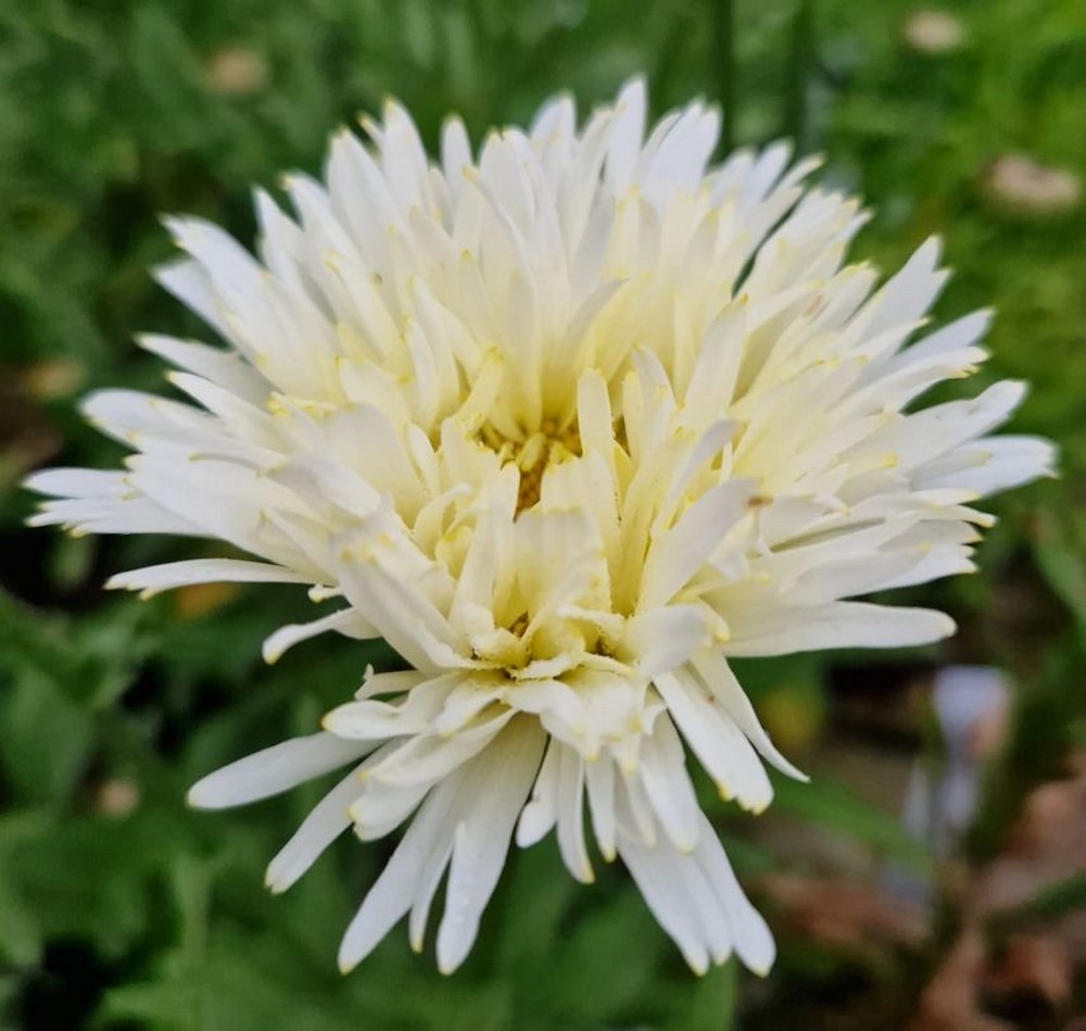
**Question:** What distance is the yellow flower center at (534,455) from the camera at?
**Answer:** 6.6 in

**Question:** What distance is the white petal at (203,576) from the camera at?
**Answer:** 5.6 in

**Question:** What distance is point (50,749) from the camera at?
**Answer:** 8.2 in

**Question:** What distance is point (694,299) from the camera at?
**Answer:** 6.1 in

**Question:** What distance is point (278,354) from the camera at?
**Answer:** 6.1 in

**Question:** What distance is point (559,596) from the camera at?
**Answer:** 5.4 in

